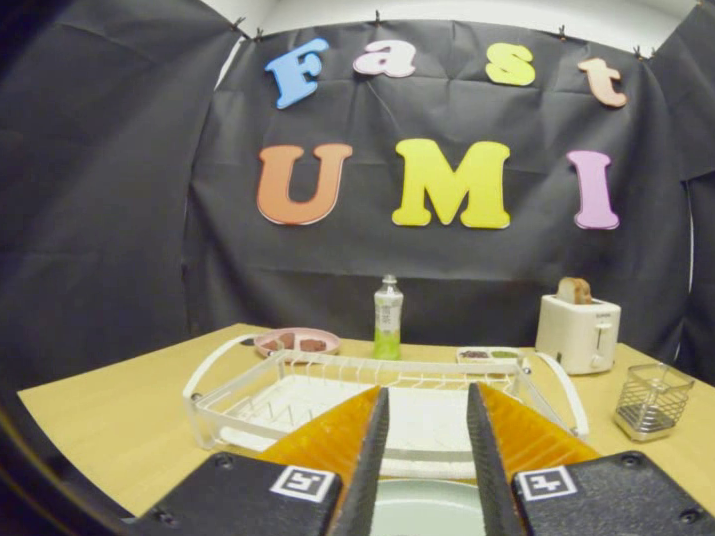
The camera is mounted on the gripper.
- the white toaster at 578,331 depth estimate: 20 inches
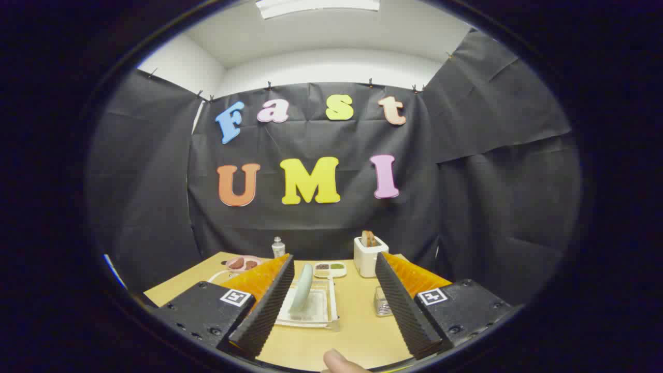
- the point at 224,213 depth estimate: 35 inches
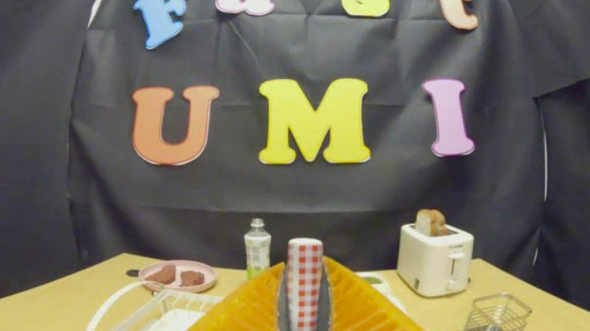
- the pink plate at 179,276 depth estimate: 28 inches
